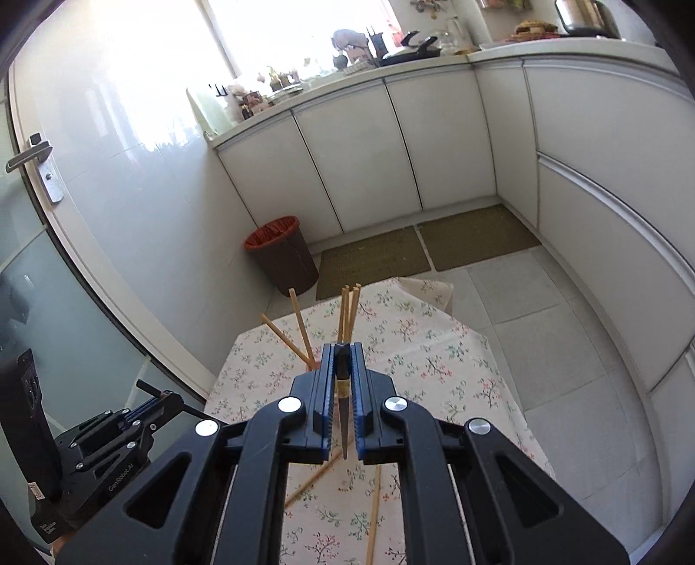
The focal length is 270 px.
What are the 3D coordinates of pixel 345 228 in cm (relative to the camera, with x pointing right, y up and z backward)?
(1.1, 28.8, -129.3)

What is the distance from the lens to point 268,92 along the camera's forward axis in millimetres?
1274

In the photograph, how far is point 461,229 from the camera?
113.3 cm

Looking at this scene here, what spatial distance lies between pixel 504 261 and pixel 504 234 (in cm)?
18.7

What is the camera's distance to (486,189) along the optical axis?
3.627 ft

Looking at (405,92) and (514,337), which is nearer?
(514,337)

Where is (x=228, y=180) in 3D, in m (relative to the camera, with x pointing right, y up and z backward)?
(-0.531, 0.495, -1.094)

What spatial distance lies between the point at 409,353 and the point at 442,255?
69.1cm

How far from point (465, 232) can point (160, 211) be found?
1213 millimetres

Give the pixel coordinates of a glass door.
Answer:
(48, 304)

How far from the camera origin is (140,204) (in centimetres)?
60.0

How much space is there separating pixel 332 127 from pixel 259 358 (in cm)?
91.8

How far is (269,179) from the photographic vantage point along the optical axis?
1.121 m

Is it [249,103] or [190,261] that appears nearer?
[190,261]

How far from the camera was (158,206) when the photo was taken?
0.675 m

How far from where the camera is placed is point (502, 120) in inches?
29.65

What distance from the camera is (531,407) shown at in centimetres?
50.1

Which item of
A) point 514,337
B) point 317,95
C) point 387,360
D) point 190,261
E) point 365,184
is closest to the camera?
point 387,360
